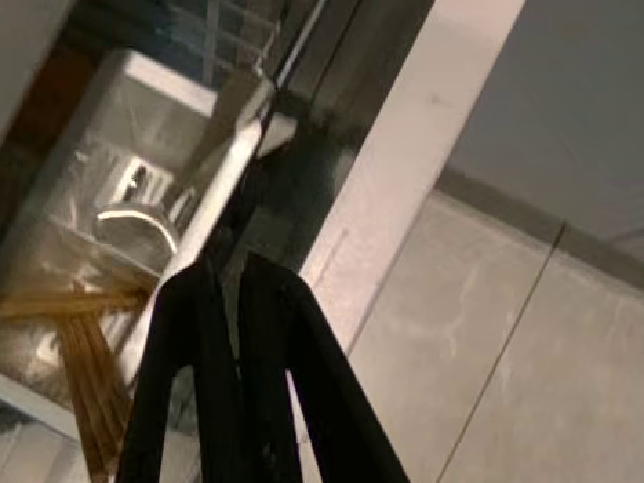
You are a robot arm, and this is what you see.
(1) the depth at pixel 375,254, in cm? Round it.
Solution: It's roughly 19 cm from the lens.
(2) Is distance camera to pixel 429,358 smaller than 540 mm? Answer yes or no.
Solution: No.
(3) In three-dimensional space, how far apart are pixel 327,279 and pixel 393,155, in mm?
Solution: Around 29 mm, point to point.
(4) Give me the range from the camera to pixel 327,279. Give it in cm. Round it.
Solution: The camera is 18 cm from pixel 327,279.
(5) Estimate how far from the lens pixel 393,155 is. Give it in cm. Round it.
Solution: About 19 cm.
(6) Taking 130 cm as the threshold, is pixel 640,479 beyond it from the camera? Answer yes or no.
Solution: No.
